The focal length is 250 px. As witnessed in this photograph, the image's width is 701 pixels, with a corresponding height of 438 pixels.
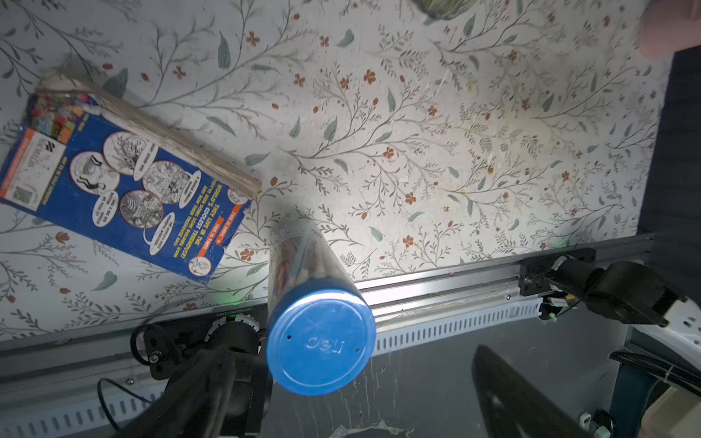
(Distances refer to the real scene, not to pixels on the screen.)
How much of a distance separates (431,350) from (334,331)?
0.379m

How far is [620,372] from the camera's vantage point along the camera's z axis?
0.643 metres

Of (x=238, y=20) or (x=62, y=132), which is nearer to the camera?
(x=62, y=132)

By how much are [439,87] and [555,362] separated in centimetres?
63.1

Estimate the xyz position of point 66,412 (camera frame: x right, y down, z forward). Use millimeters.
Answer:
(-338, 216, 291)

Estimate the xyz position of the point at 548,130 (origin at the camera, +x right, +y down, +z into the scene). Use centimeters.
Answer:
(34.9, -14.6, 43.1)

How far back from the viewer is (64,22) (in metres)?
0.231

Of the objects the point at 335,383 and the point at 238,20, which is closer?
the point at 335,383

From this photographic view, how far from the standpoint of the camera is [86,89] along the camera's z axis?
22.0 cm

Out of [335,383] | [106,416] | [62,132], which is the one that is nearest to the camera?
[335,383]

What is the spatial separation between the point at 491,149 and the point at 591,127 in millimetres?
237

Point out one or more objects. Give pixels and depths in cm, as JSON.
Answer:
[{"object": "blue plastic lid", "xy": [321, 341], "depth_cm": 13.9}, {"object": "book", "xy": [125, 182], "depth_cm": 24.3}]

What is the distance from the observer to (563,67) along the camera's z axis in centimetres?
41.5

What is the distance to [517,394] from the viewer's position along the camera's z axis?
70 mm

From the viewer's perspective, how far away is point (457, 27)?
34.7 cm

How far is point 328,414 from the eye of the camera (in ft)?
1.323

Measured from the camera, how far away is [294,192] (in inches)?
12.71

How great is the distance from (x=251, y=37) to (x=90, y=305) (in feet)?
1.110
